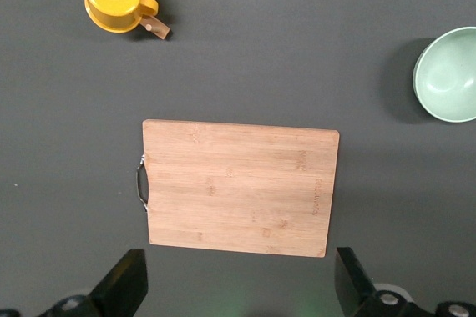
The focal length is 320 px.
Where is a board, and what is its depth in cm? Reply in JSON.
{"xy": [235, 187], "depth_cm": 56.8}
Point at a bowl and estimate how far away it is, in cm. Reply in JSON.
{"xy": [463, 72], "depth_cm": 50.0}
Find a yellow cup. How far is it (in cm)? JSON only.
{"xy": [115, 2], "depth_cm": 41.0}
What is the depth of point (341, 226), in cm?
59.0
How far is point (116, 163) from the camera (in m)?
0.58
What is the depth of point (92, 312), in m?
0.10
